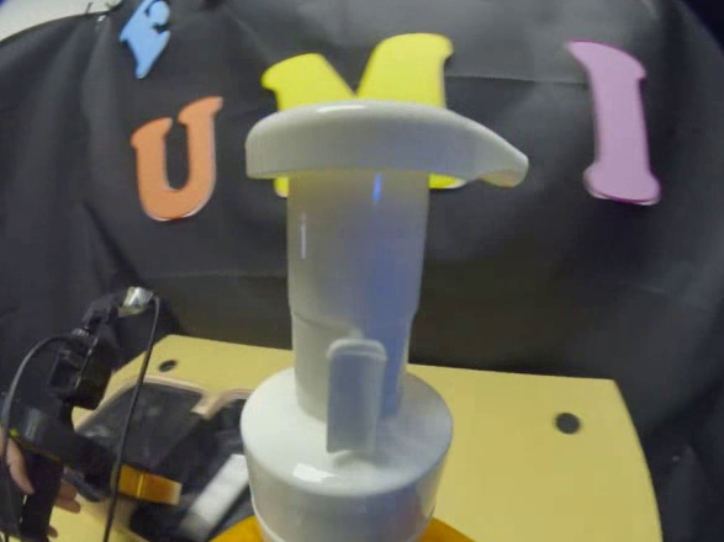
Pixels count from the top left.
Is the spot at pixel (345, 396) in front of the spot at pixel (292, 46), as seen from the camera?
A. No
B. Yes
B
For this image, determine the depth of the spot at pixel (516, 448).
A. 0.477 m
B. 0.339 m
A
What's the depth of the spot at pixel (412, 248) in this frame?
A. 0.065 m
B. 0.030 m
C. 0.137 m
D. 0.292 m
A
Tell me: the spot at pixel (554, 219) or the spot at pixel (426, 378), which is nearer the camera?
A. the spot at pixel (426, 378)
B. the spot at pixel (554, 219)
B
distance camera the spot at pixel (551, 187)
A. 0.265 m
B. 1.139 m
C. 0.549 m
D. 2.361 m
C
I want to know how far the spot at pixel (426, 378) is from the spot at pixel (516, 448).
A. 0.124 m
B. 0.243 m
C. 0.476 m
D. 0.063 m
B
